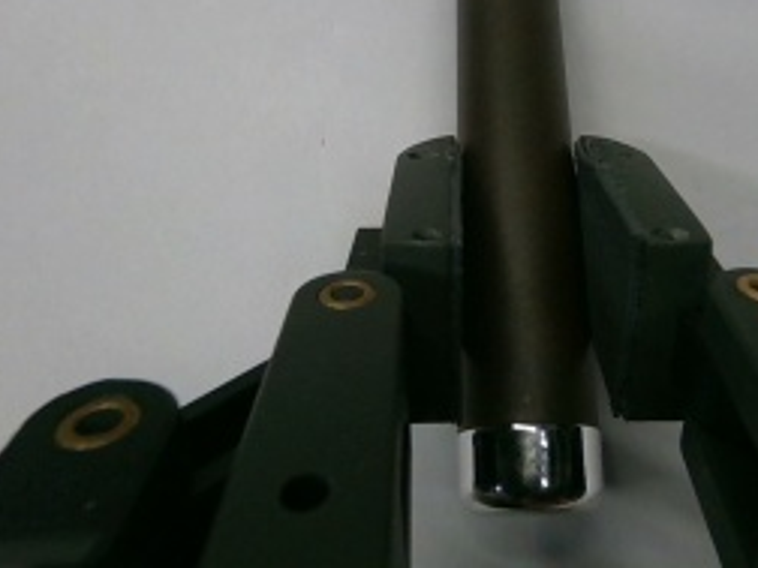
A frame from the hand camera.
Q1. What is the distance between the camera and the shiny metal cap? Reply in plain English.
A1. 2.9 inches or so.

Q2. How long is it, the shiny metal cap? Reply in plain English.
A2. Probably 0.6 inches.

